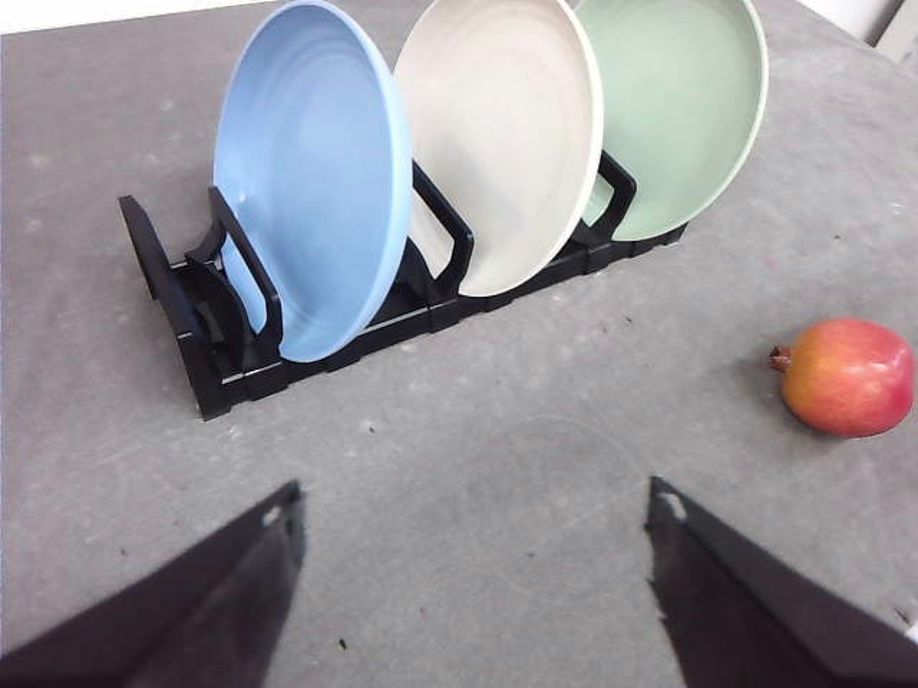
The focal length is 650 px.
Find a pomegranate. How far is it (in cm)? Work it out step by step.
Position in the image: (849, 366)
Opposite edges: (842, 318), (842, 436)
Span in the image = 436 - 318 = 118 px
Physical span ~ 7.8 cm
Depth = focal length * physical span / span in the image = 650 * 7.8 / 118 = 43.0 cm
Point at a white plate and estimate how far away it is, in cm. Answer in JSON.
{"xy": [498, 75], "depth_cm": 43.1}
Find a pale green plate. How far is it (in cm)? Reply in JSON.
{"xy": [683, 63], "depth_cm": 48.2}
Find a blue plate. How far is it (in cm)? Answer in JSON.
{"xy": [313, 146], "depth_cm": 39.9}
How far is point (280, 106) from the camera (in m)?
0.416
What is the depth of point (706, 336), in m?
0.502
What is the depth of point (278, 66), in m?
0.402
